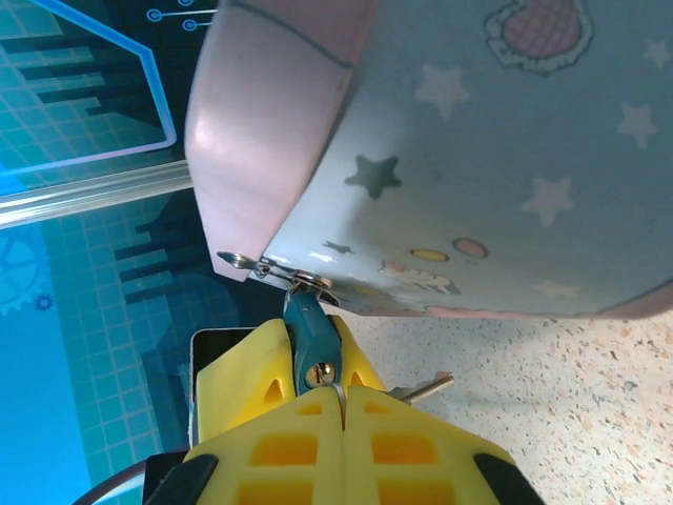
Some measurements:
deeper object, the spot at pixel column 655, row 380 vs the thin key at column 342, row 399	The spot at pixel column 655, row 380
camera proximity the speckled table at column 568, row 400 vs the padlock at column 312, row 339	The padlock
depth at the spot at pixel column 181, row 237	773 mm
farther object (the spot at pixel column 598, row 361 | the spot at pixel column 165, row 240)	The spot at pixel column 165, row 240
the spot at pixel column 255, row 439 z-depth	69 mm
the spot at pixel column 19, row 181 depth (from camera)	682 mm
